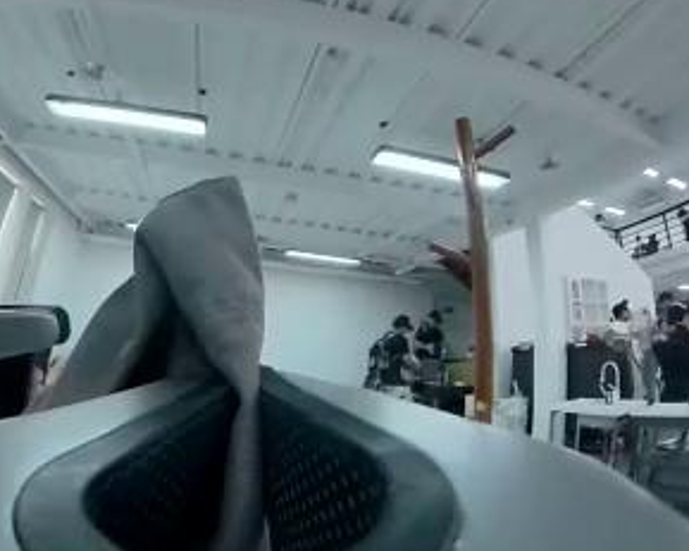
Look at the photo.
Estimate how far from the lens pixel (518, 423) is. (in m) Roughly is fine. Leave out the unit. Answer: 3.5
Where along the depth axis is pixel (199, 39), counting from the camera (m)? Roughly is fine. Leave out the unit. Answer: 1.7
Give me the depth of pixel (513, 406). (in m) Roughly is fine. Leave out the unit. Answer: 3.6
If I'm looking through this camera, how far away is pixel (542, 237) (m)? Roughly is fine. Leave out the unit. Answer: 3.7
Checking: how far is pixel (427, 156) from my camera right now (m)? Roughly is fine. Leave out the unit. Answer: 2.6
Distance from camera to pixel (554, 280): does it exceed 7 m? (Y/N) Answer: N
